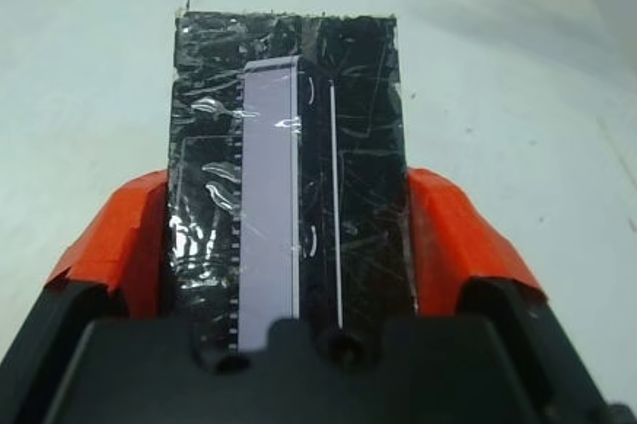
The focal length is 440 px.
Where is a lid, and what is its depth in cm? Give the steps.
Position in the image: (286, 190)
Endpoints: (168, 190), (406, 177)
Span in the image = √((406 − 168)² + (190 − 177)²) = 238 px
Real span ≈ 6.0 cm
Depth = focal length × real span / span in the image = 440 × 6.0 / 238 = 11.1 cm
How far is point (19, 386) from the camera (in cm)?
6.3
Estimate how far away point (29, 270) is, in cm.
12.8
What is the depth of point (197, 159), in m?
0.11
